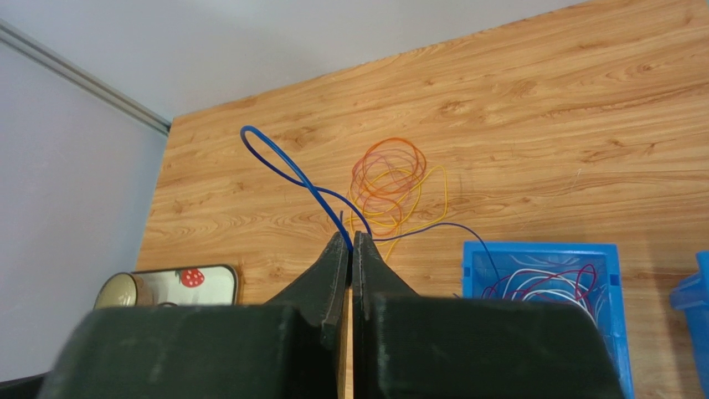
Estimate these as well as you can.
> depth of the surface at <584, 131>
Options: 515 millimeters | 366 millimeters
515 millimeters
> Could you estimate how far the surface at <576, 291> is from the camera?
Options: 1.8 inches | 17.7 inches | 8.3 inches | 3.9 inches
17.7 inches
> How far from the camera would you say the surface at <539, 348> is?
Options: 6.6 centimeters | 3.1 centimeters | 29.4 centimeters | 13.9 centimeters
3.1 centimeters
